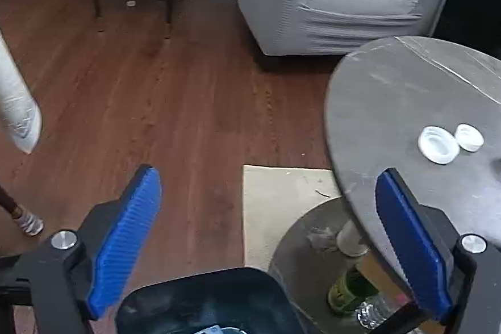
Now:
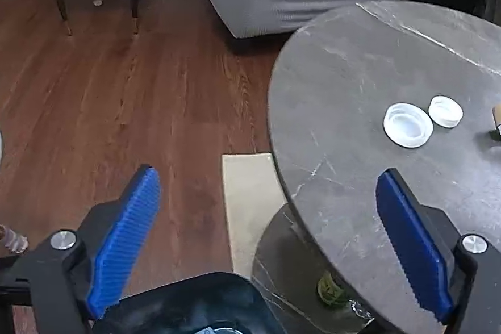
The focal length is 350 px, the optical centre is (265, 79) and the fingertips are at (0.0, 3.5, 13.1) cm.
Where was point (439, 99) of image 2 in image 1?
[464, 126]
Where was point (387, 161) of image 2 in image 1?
[412, 172]
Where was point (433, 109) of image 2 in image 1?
[459, 134]
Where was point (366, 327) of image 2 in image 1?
out of view
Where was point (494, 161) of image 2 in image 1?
out of view
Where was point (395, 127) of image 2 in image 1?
[428, 146]
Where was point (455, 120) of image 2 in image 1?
[477, 146]
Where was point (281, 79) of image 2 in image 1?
[335, 95]
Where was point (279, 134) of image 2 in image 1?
[335, 141]
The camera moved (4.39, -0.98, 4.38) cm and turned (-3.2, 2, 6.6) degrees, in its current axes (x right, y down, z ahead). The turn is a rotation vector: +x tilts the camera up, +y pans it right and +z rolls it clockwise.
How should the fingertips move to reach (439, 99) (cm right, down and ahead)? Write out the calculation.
Match in image 1: (464, 126)
Lens distortion: too large to triangulate
Estimated depth ≈ 28.6 cm
Right of the camera ≈ 15.6 cm
Down from the camera ≈ 1.8 cm
From the fingertips = (right, down, depth) − fingertips = (15.6, 1.8, 28.6) − (0.0, 3.5, 13.1) = (15.6, -1.7, 15.5) cm
Between the fingers? no
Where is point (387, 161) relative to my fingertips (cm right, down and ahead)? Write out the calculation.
Match in image 1: (412, 172)
Lens distortion: too large to triangulate
Estimated depth ≈ 23.8 cm
Right of the camera ≈ 8.8 cm
Down from the camera ≈ 6.0 cm
From the fingertips = (right, down, depth) − fingertips = (8.8, 6.0, 23.8) − (0.0, 3.5, 13.1) = (8.8, 2.5, 10.7) cm
Between the fingers? no
